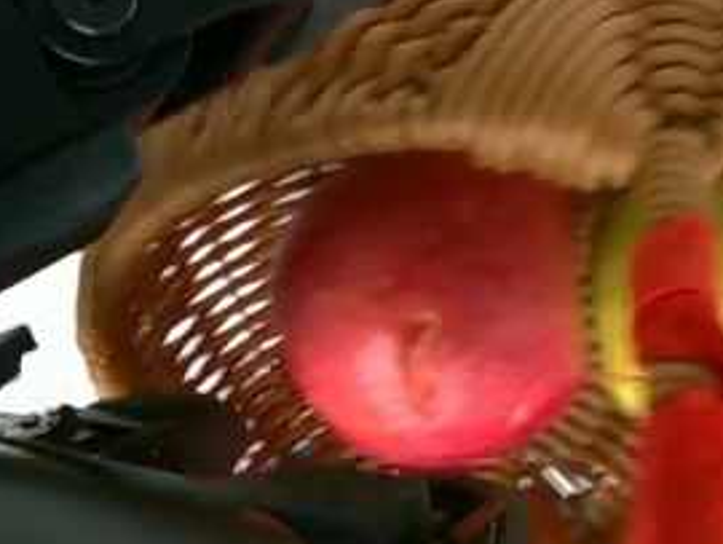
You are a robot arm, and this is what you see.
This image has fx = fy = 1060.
Depth reading at the surface at [52, 105]? Give it in meters. Tell me briefly. Around 0.08 m.
Please report how much more distance separates the camera from the surface at [360, 170] than from the surface at [427, 95]. Give it in meters. Tell me briefly. About 0.06 m further away.
I'd like to know the distance between the surface at [52, 105] and the surface at [477, 188]. Give it in meters. Answer in a sentence. That's roughly 0.13 m.
Could you work out the distance between the surface at [360, 170] and the surface at [76, 124]? Give it in meters. Tell me briefly. Approximately 0.13 m.
